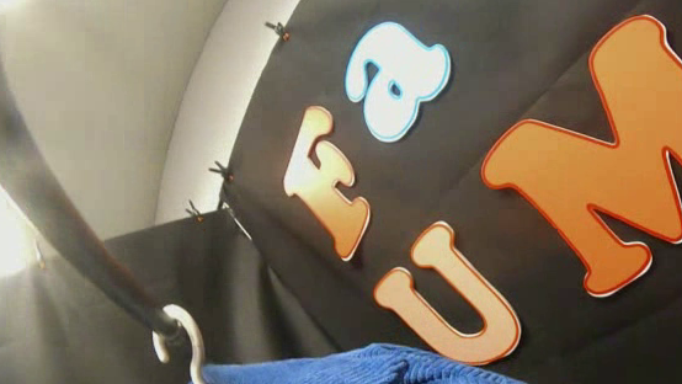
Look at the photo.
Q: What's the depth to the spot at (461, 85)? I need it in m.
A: 0.599 m
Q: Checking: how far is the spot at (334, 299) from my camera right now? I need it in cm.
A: 94.2 cm
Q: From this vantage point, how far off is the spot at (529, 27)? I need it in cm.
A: 48.9 cm
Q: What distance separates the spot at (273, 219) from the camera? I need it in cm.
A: 111.1 cm
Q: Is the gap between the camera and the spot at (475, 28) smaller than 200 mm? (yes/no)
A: No
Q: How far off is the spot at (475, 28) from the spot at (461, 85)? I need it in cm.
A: 11.2 cm
